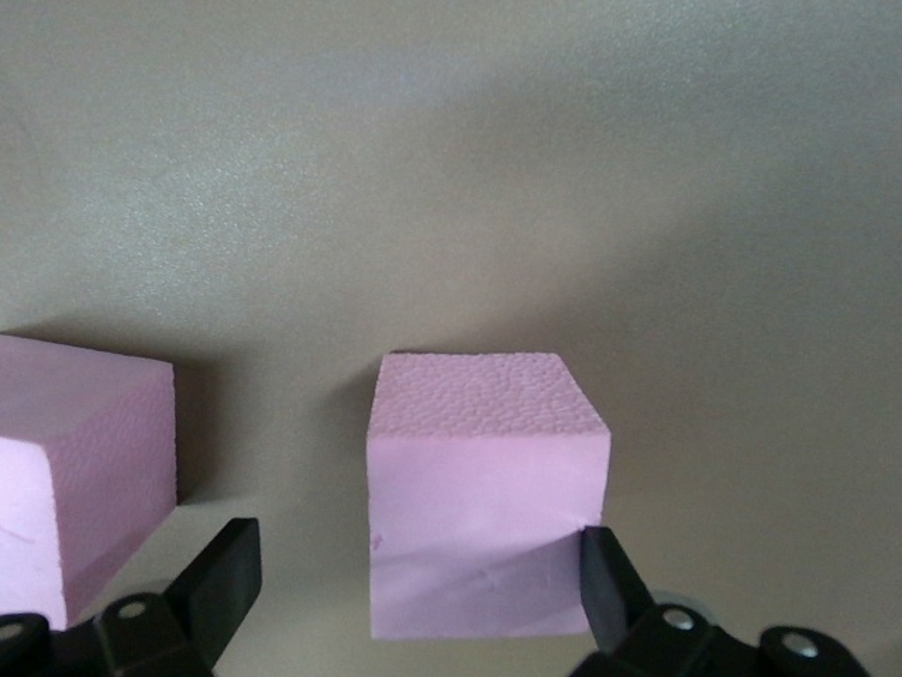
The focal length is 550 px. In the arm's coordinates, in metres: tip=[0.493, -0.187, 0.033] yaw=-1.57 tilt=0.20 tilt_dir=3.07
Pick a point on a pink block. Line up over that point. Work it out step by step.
Pink block: at (489, 444)
Going straight down, the gripper lands at: (421, 551)
Error right in the picture ~ 0.019 m
Error up in the picture ~ 0.046 m
Picture right, in the arm's axes = (cos(yaw), sin(yaw)) = (cos(-1.57), sin(-1.57)) = (0.001, -1.000)
Picture up, in the arm's axes = (-sin(yaw), cos(yaw)) = (1.000, 0.001)
Move = error right * picture right + error up * picture up = 0.019 * (0.001, -1.000) + 0.046 * (1.000, 0.001) = (0.046, -0.019) m
Goal = tip + move = (0.493, -0.187) + (0.046, -0.019) = (0.539, -0.206) m
Length of the move = sqrt(0.046**2 + (-0.019)**2) = 0.050 m
Lined up to begin with (within 0.02 m)? 0.050 >= 0.02, so no
